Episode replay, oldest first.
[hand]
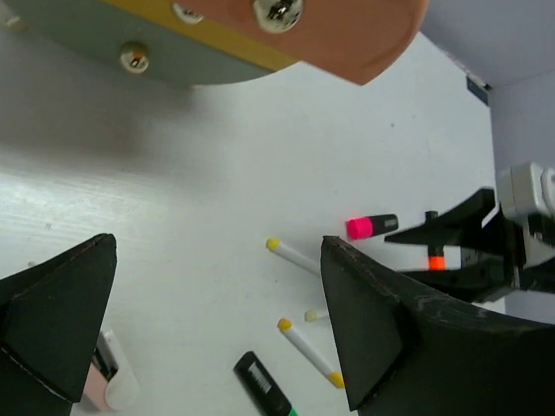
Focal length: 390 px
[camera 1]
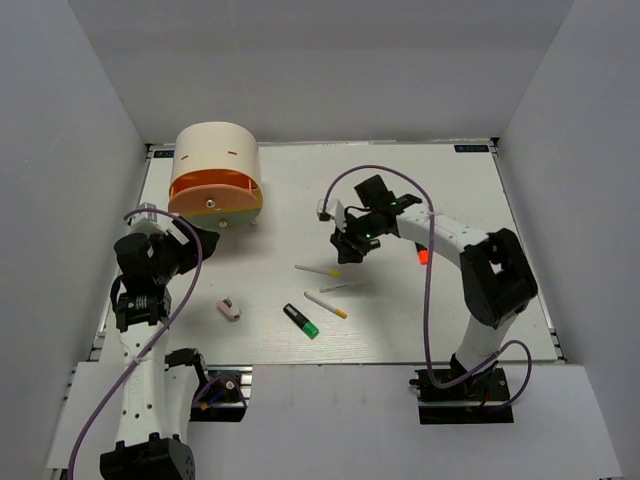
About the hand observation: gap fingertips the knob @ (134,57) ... 7.6 inches
